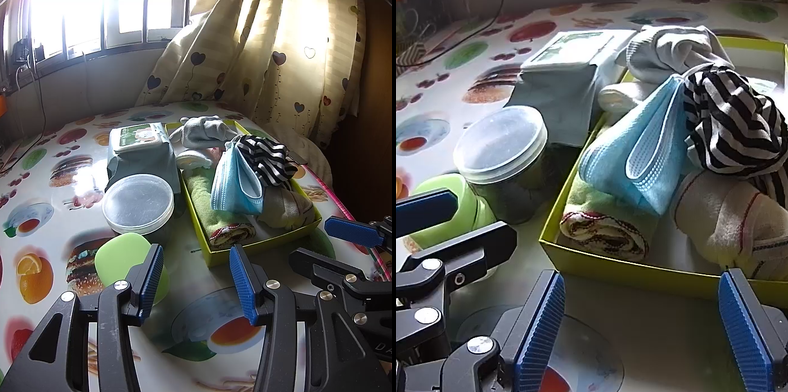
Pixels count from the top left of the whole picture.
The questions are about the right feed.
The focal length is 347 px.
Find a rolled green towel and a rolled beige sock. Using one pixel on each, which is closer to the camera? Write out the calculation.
Rolled green towel: at (606, 222), depth ≈ 18.8 cm
Rolled beige sock: at (742, 228), depth ≈ 16.3 cm
Depths: 16.3 < 18.8
Answer: rolled beige sock
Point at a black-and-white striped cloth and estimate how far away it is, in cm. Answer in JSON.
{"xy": [736, 126], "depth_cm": 16.6}
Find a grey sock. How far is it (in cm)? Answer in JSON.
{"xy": [674, 50], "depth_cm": 22.9}
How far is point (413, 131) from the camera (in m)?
0.366
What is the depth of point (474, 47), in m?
0.531
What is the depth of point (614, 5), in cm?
57.2
